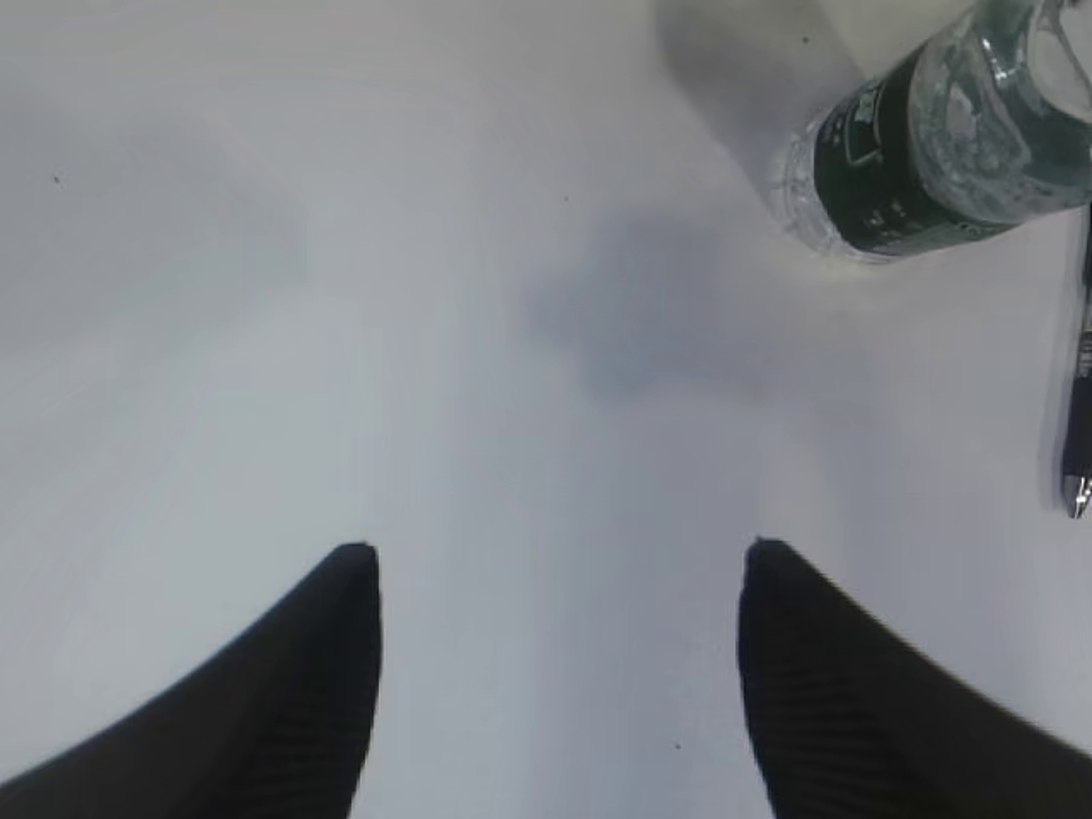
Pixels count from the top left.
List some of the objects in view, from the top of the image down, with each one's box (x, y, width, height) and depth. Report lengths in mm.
1. clear plastic bottle: [773, 0, 319, 261], 199 mm
2. black pen: [1063, 210, 29, 309], 315 mm

